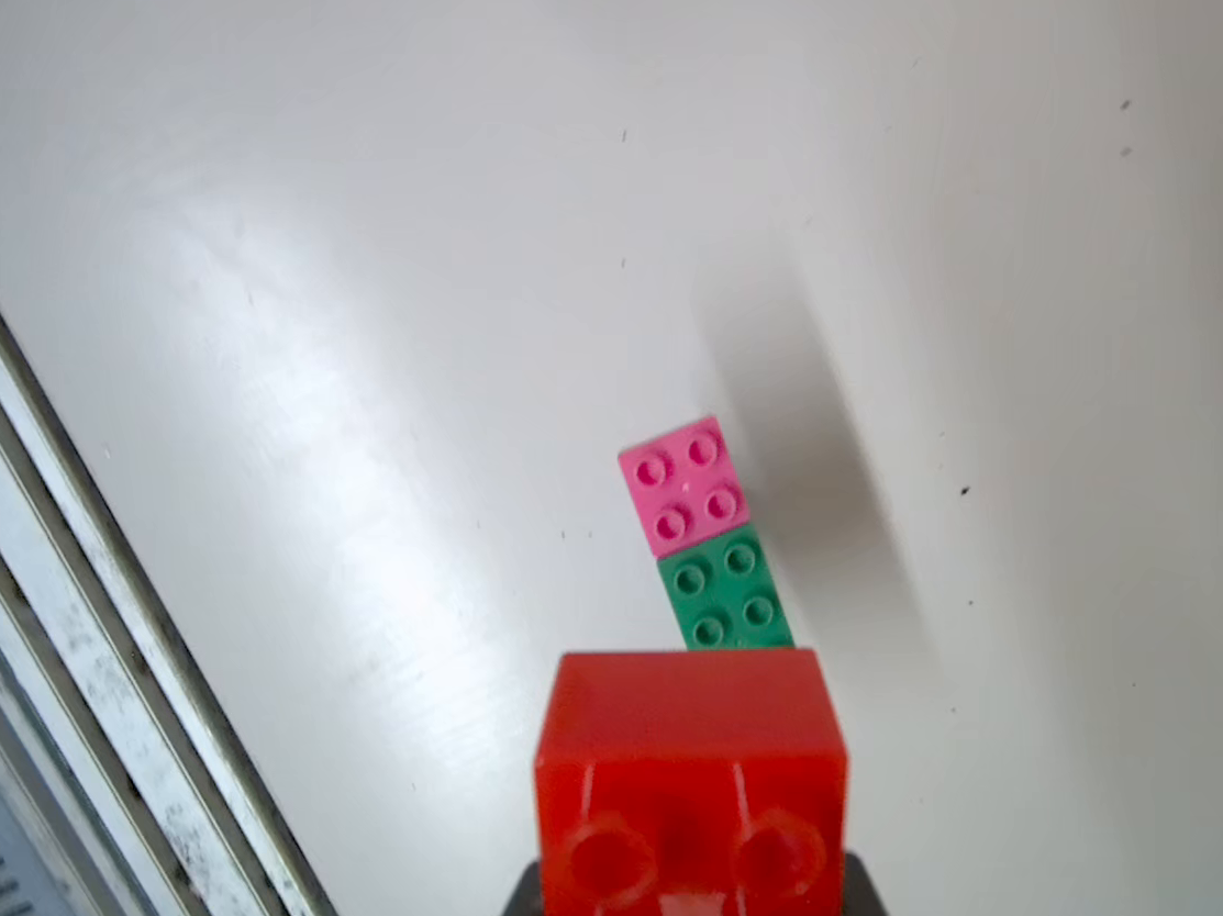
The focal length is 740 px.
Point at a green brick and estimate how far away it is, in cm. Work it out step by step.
Location: (716, 577)
Edges: (677, 617), (774, 583)
Span in the image = sqrt((774 - 677)^2 + (617 - 583)^2) = 103 px
Real span ≈ 3.2 cm
Distance from the camera = focal length * real span / span in the image = 740 * 3.2 / 103 = 23.0 cm
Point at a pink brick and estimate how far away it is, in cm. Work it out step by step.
Location: (680, 471)
Edges: (636, 507), (733, 469)
Span in the image = sqrt((733 - 636)^2 + (507 - 469)^2) = 104 px
Real span ≈ 3.2 cm
Distance from the camera = focal length * real span / span in the image = 740 * 3.2 / 104 = 22.8 cm
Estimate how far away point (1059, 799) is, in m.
0.343
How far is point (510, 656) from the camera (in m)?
0.319
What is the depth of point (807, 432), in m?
0.316
